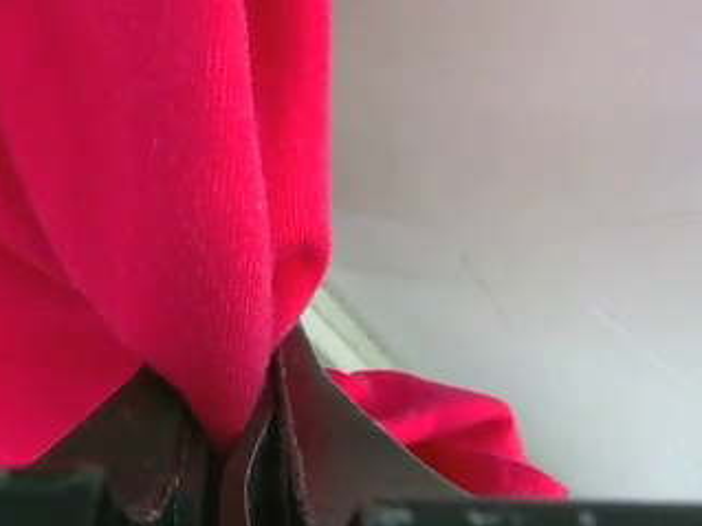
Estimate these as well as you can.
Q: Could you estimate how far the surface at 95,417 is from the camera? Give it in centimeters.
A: approx. 9.3 cm
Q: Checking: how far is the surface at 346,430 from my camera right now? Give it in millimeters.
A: approx. 92 mm
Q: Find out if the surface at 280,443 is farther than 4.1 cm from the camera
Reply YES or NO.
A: YES
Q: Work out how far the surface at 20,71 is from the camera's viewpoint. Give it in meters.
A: approx. 0.135 m
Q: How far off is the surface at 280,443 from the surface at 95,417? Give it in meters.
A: approx. 0.020 m
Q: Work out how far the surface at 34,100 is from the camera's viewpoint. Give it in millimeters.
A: approx. 136 mm
